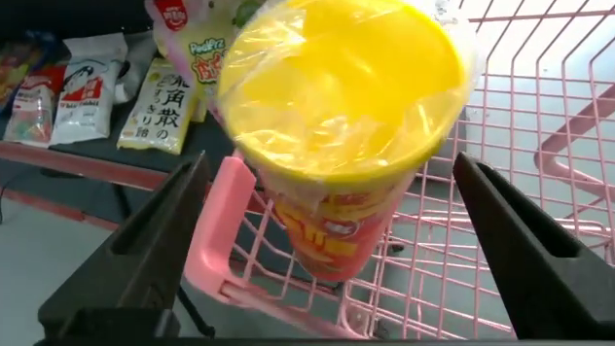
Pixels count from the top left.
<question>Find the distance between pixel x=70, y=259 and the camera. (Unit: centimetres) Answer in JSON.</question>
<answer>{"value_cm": 104.1}</answer>
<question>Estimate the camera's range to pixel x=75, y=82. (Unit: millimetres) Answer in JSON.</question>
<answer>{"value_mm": 583}</answer>
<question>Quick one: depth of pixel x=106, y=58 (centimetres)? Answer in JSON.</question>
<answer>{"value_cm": 59.0}</answer>
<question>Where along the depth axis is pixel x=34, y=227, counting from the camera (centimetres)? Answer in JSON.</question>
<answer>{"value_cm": 114.1}</answer>
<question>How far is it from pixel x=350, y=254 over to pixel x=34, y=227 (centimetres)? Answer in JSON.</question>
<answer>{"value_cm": 141.0}</answer>
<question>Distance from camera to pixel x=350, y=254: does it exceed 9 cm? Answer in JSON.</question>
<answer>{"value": true}</answer>
